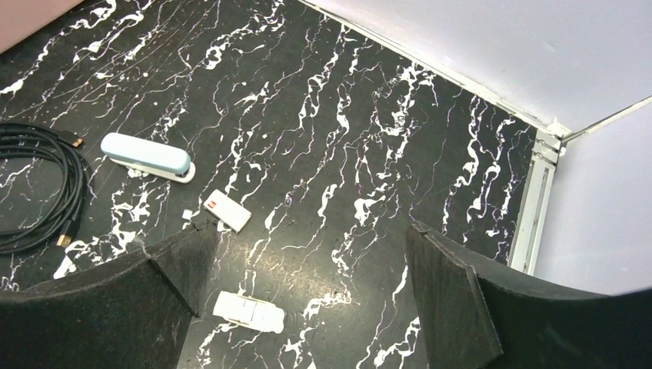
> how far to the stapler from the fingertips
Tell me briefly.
It's 31.0cm.
